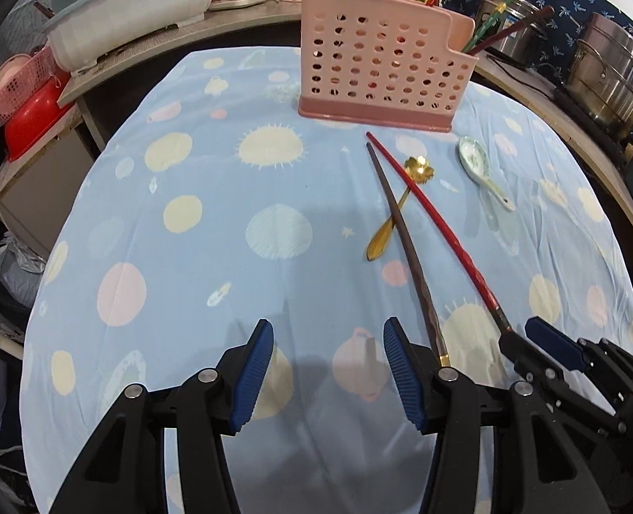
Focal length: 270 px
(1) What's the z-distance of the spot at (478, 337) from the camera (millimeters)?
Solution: 154 mm
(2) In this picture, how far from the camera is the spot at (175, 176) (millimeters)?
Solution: 210 mm
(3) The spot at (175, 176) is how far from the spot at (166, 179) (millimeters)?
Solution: 9 mm
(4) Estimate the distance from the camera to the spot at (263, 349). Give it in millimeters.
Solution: 106 mm
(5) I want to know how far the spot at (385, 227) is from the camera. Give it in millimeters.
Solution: 193 mm
